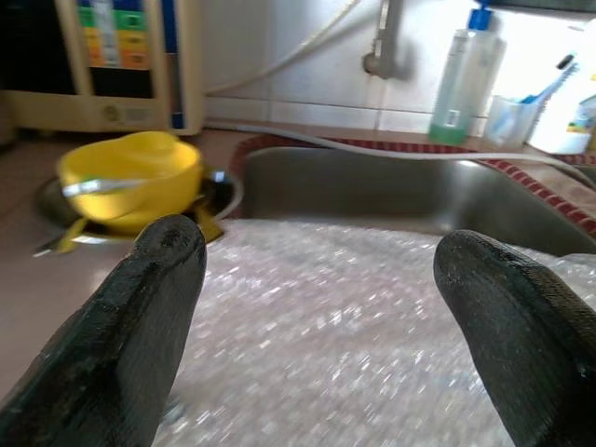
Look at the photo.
[request] camera distance: the spot at pixel <322, 377> less than the spot at pixel <567, 240>?
[reply] yep
[request] I need the actual distance from the spot at pixel <519, 422> to the spot at pixel <256, 264>, not the on-screen one. No need to be exact.
[reply] 19 centimeters
[request] What distance is the spot at pixel <134, 202> from the camera at? No need to be exact.
[reply] 28 centimeters
[request] Between the spot at pixel <519, 422> and the spot at pixel <232, 239>, what's closest to the camera?
[reply] the spot at pixel <519, 422>
[request] For this photo, is the spot at pixel <256, 264> or the spot at pixel <410, 81> closer to the camera?
[reply] the spot at pixel <256, 264>
